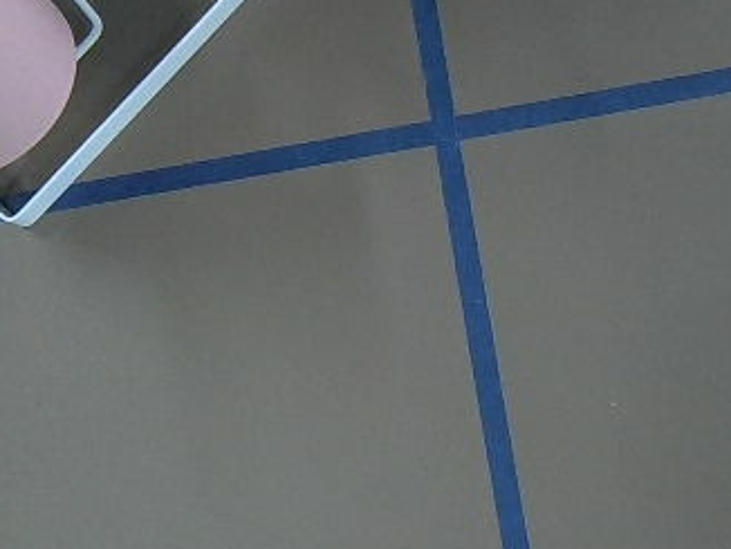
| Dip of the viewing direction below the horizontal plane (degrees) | 81 |
